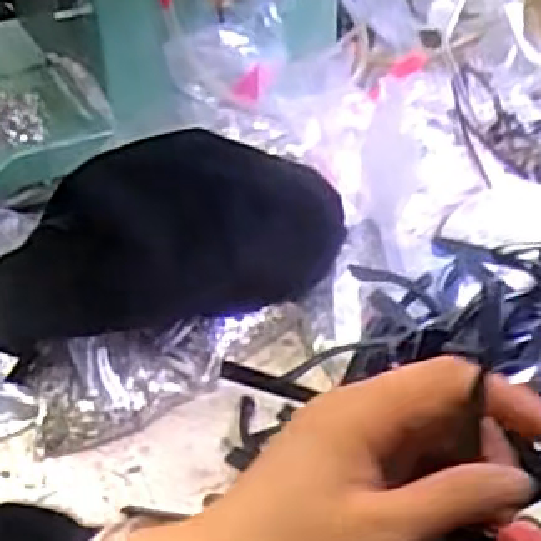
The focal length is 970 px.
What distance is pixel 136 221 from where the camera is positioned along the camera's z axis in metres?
0.68

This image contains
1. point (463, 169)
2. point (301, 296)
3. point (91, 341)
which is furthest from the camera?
point (463, 169)

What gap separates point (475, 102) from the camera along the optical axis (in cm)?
95.3

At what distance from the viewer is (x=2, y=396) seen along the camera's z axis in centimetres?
65.0

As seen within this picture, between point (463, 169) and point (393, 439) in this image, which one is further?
point (463, 169)

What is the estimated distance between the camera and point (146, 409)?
0.65 metres

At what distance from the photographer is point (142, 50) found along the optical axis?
2.830 ft

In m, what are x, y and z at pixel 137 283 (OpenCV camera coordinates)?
(-0.092, 0.009, 0.665)

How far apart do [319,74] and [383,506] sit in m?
0.62

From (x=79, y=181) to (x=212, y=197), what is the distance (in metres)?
0.10

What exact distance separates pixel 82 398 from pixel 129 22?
36.4 cm

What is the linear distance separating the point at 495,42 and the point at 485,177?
23.3 cm

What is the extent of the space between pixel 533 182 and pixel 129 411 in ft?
1.40

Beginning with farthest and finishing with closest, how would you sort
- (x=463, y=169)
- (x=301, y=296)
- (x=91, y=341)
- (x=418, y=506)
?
(x=463, y=169), (x=301, y=296), (x=91, y=341), (x=418, y=506)

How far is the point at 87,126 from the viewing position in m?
0.88

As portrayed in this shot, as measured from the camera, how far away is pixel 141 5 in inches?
32.98

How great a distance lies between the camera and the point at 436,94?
1.02 meters

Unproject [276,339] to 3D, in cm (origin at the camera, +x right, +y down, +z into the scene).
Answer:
(0.4, 5.3, 73.3)

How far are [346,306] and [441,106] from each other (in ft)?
1.27

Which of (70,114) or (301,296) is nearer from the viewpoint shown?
(301,296)

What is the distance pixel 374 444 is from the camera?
14.23 inches

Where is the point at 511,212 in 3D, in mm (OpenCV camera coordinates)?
(209, -49, 856)

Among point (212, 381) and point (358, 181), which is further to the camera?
point (358, 181)
